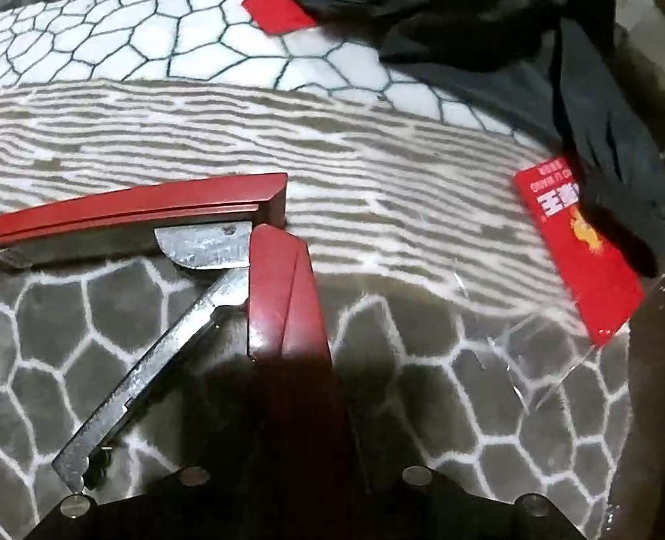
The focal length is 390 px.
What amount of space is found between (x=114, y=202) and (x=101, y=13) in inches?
7.28

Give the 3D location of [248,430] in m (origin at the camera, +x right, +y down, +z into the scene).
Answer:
(-0.021, 0.041, 0.093)

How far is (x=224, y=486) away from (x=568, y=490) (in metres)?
0.14

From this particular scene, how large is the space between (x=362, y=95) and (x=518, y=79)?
0.09m

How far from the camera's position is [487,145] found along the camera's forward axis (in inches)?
6.67

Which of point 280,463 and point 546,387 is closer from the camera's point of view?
point 280,463

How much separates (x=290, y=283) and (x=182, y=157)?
3.16 inches

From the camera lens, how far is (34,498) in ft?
0.31

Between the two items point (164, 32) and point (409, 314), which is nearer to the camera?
point (409, 314)

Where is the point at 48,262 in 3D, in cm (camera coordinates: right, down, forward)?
(-11.0, -0.5, 12.5)

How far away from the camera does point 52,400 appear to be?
109mm

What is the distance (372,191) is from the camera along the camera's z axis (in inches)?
5.96

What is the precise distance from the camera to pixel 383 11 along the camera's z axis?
0.16 m

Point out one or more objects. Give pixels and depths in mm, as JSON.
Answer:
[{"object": "cloth", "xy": [495, 20], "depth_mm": 149}, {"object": "bare metal rail", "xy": [152, 376], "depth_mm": 104}, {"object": "red card", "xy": [578, 249], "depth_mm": 156}, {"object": "stapler", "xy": [285, 288], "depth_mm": 108}]

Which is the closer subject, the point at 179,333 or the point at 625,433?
the point at 179,333

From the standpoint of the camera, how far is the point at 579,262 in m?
0.15

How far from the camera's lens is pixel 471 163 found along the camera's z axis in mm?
164

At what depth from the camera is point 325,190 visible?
14.9cm
